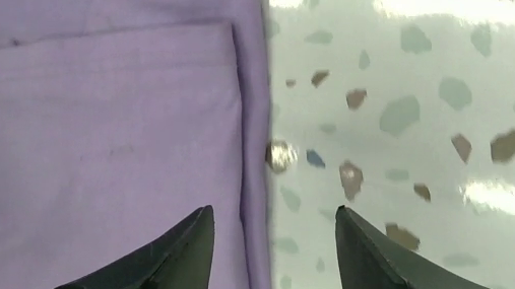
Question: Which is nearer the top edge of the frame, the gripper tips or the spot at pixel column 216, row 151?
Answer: The spot at pixel column 216, row 151

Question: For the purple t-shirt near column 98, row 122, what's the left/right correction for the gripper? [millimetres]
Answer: 111 mm left

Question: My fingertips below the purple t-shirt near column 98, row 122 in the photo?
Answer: Yes

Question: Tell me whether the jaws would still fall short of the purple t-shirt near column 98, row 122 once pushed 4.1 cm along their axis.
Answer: Yes

